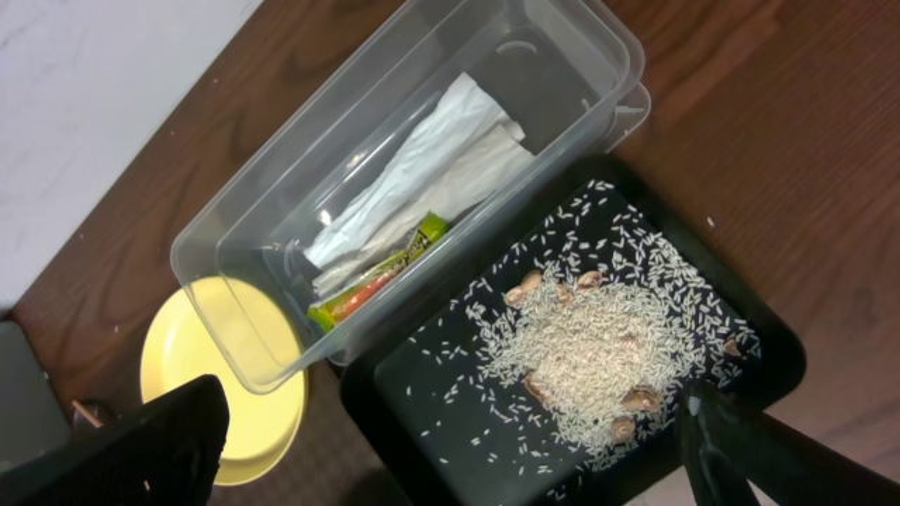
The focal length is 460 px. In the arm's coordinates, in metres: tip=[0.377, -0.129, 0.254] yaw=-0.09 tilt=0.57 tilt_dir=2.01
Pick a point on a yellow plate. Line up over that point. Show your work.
Yellow plate: pixel (183, 356)
Spot straight below the gripper: (555, 318)
Offset right in the image ≈ -0.357 m
Offset up in the image ≈ -0.049 m
Image right, in the arm's axes = (cos(yaw), sin(yaw)) = (cos(-0.09), sin(-0.09)) = (0.996, -0.090)
Image up, in the arm's axes = (-sin(yaw), cos(yaw)) = (0.090, 0.996)
Move = offset right × image right + offset up × image up = -0.357 × (0.996, -0.090) + (-0.049) × (0.090, 0.996) = (-0.360, -0.017) m
Target = tip + move = (0.377, -0.129) + (-0.360, -0.017) = (0.017, -0.146) m
Length of the move = √((-0.360)² + (-0.017)²) = 0.360 m
Lined up already (within 0.02 m)? 0.360 ≥ 0.02, so no
